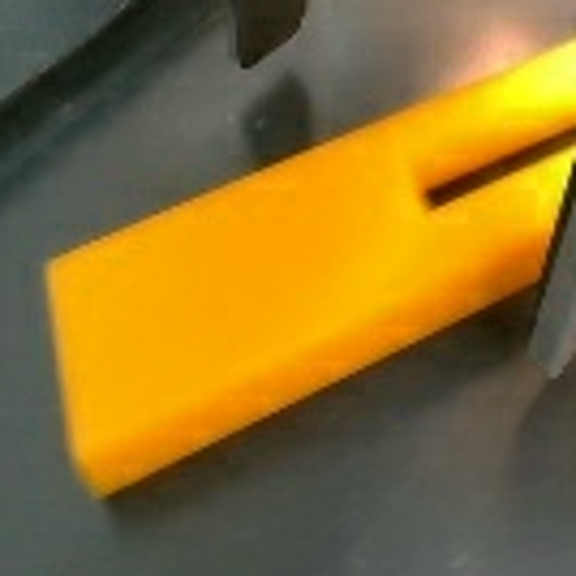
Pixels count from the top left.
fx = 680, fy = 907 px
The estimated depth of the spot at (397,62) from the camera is 7 inches.
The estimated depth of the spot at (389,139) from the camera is 6 inches.
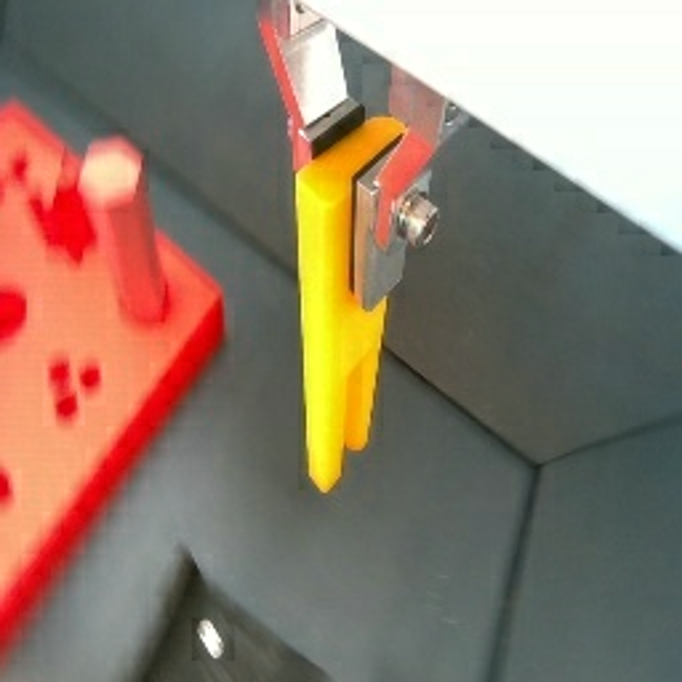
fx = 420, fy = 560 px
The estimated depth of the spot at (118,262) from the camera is 10 inches.
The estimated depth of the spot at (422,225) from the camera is 4 inches.
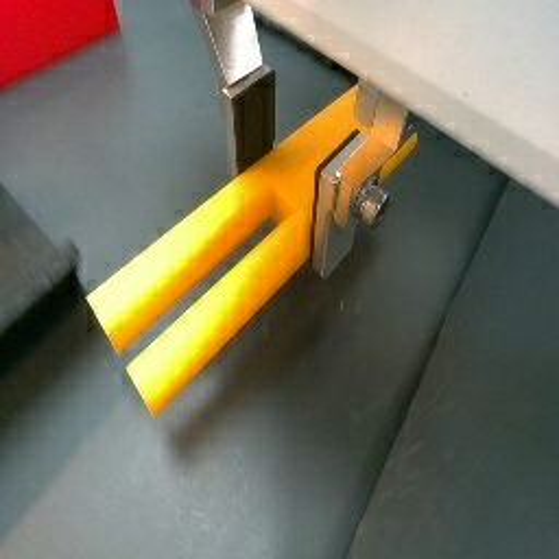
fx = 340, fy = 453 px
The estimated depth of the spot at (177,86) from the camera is 10 inches.
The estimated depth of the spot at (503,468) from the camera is 4 inches.
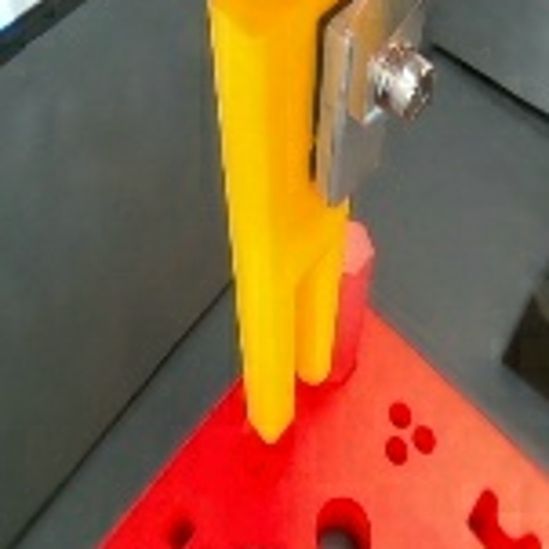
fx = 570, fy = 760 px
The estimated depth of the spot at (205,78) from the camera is 19 inches.
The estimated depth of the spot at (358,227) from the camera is 13 inches.
